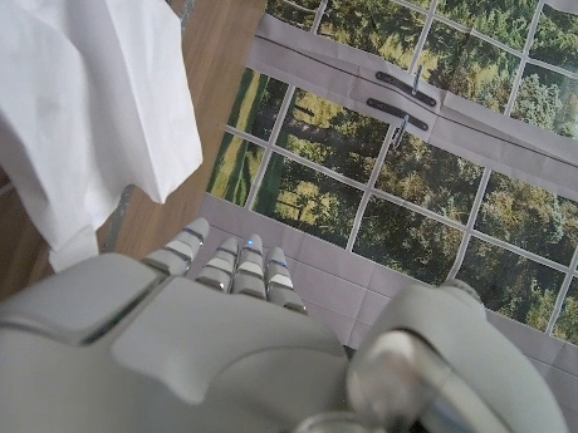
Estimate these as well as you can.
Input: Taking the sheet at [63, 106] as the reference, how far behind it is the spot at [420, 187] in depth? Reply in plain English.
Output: Seen from the camera, the spot at [420, 187] lies further off than the sheet at [63, 106] by about 39.4 centimetres.
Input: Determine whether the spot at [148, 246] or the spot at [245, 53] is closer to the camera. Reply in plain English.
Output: Of the spot at [148, 246] and the spot at [245, 53], the lower depth value goes to the spot at [148, 246].
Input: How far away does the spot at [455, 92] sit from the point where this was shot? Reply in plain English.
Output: The picture puts the spot at [455, 92] at a depth of 53.5 centimetres.
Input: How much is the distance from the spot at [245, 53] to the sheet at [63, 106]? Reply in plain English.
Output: The direct distance between the spot at [245, 53] and the sheet at [63, 106] works out to 44.5 centimetres.
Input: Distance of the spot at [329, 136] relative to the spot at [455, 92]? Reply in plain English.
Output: From the spot at [455, 92] to the spot at [329, 136] it is 25.3 centimetres.
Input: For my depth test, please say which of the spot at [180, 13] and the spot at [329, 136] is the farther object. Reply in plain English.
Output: Comparing the spot at [329, 136] and the spot at [180, 13], the more distant object is the spot at [329, 136].
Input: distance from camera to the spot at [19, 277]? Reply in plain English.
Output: The camera sees the spot at [19, 277] at a depth of 15.6 centimetres.
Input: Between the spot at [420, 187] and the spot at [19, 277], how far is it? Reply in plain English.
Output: The 3D distance between the spot at [19, 277] and the spot at [420, 187] comes to 54.5 centimetres.
